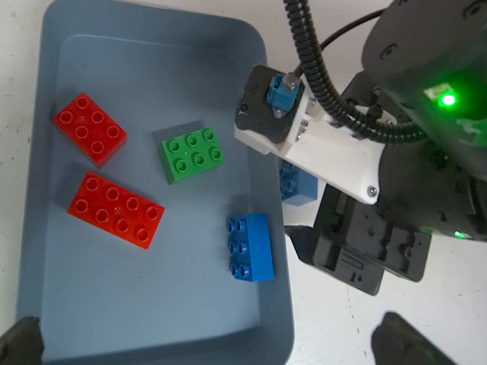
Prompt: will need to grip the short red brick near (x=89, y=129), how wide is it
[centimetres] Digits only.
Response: 3.2

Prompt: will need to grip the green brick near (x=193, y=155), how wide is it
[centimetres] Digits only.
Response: 3.3

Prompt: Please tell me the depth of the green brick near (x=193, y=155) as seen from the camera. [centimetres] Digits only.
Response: 27.7

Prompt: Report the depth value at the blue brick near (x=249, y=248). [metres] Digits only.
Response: 0.263

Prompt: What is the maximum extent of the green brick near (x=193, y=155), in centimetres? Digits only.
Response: 5.0

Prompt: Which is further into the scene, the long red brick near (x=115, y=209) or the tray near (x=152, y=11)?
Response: tray

